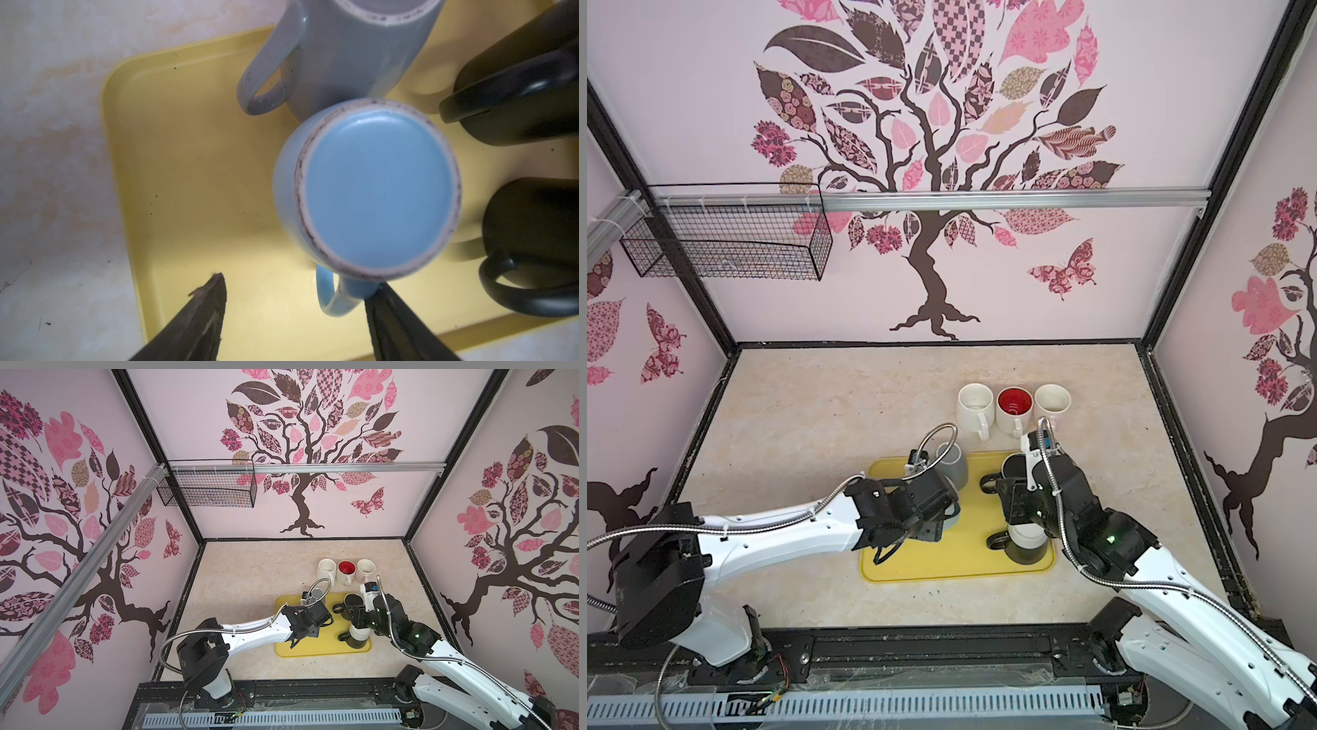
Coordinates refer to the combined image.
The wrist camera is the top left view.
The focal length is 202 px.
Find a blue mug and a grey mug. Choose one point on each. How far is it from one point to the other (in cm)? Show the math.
Blue mug: pixel (370, 190), depth ≈ 6.8 cm
Grey mug: pixel (338, 56), depth ≈ 8.6 cm
Offset in the image plane ≈ 5.2 cm
Depth offset = 8.6 − 6.8 = 1.8 cm
Straight-line distance = √(offset in the image plane² + depth offset²) = √(5.2² + 1.8²) = 5.5 cm
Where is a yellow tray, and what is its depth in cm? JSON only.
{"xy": [188, 156], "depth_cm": 16.5}
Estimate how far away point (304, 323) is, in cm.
16.5
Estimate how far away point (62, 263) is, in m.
0.162
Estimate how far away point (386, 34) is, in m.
0.074
